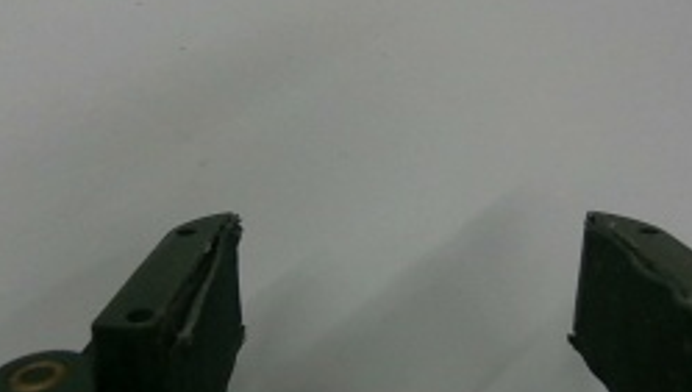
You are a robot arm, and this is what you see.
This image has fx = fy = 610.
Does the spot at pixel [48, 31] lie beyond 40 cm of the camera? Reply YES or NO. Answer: NO
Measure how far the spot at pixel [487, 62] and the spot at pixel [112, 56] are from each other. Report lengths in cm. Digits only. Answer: 9.9
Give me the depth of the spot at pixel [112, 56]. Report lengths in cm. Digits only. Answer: 15.3
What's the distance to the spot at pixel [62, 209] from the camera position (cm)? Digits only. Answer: 13.9
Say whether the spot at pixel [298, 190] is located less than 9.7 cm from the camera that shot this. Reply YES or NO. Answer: NO
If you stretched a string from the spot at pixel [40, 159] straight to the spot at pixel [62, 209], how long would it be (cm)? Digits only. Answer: 1.4
